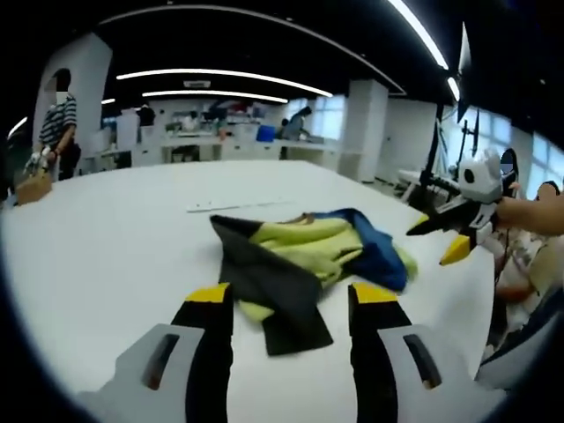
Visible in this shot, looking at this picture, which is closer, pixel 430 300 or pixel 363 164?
pixel 430 300

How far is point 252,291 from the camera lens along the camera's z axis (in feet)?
0.62

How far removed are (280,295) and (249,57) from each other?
4.69m

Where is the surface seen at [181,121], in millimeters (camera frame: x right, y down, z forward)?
(-3138, -2503, 4317)

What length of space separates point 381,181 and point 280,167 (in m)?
4.16

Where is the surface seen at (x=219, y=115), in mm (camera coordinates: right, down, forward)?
(-2070, -2726, 4796)

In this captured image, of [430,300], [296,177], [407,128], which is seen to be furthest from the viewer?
[407,128]

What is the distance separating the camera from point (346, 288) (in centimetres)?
23.7

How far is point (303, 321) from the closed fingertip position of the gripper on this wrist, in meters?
0.07

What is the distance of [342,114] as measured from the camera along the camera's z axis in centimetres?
430.9

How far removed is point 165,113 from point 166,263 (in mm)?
5828

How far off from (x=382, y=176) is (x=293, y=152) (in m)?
2.45

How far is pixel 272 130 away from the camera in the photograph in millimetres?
2475

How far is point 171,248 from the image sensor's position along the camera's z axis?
26.5 centimetres

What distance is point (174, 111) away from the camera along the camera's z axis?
4157mm

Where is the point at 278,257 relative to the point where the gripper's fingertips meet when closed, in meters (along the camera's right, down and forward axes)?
(-0.012, 0.010, 0.097)

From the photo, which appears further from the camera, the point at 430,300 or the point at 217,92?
the point at 217,92

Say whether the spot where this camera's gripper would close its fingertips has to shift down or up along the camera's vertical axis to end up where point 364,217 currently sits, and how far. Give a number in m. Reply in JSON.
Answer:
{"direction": "up", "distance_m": 0.029}

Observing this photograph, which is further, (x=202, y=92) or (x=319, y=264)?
(x=202, y=92)

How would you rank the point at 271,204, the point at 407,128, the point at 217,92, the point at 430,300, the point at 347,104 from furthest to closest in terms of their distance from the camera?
1. the point at 217,92
2. the point at 347,104
3. the point at 407,128
4. the point at 271,204
5. the point at 430,300

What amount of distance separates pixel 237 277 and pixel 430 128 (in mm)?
4616

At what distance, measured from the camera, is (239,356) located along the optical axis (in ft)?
0.43

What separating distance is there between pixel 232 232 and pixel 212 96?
5813 millimetres

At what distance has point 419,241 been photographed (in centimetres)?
38.1

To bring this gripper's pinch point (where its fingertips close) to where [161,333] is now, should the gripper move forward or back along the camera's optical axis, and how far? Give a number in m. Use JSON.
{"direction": "back", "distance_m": 0.073}

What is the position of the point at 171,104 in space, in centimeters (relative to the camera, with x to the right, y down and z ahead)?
(-343.4, -300.0, 400.5)

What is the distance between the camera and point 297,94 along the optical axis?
17.512 feet
